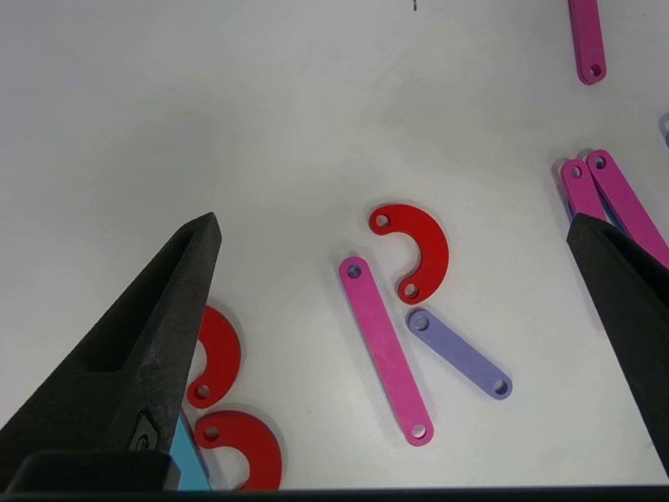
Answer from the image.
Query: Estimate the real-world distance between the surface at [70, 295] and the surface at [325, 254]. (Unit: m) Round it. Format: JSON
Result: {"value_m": 0.16}
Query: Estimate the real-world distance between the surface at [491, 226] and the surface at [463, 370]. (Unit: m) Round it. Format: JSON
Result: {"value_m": 0.10}
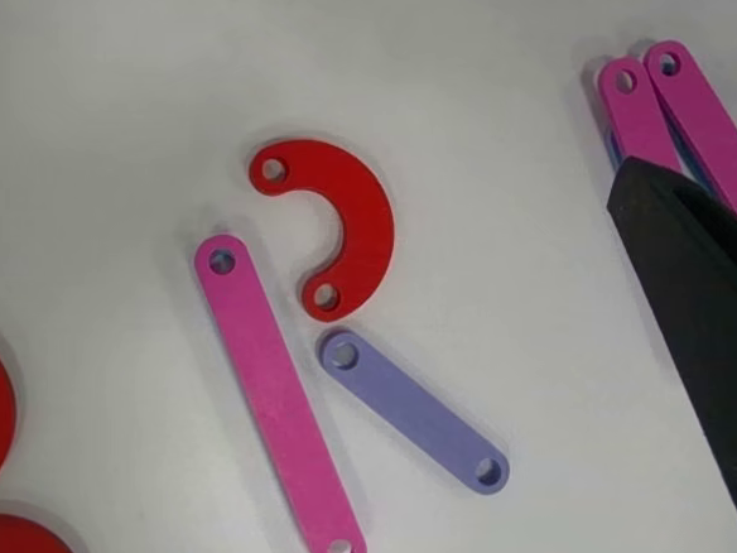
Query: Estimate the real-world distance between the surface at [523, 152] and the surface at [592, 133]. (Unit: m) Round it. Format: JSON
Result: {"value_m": 0.03}
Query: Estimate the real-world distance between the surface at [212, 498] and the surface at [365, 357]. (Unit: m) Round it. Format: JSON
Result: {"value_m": 0.08}
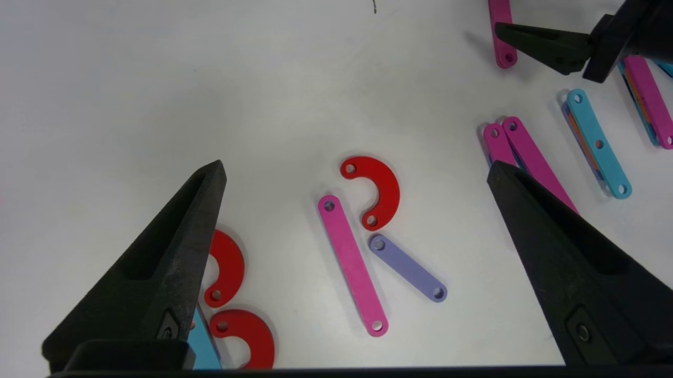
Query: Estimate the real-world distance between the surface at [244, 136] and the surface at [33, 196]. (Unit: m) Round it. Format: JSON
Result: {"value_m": 0.18}
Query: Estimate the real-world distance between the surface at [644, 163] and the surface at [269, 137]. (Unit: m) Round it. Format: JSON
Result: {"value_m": 0.38}
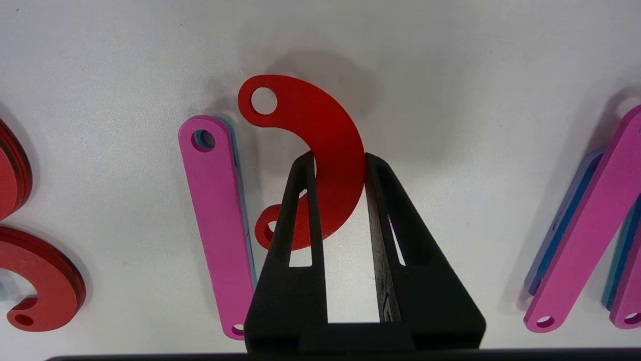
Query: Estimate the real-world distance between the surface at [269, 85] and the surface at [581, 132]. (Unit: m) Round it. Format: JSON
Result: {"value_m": 0.13}
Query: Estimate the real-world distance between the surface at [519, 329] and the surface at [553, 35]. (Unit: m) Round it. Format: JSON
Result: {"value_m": 0.17}
